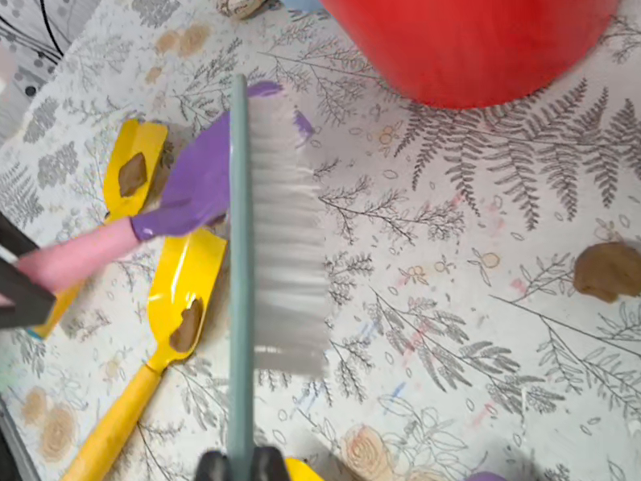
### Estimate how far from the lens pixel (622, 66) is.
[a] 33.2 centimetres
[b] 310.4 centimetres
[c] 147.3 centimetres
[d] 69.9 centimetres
a

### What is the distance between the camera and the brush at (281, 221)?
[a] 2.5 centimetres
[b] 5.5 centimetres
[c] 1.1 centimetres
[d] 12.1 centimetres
d

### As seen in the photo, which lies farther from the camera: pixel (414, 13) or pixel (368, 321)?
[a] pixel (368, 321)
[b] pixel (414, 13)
a

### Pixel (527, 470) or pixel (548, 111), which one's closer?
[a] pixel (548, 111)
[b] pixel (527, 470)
b

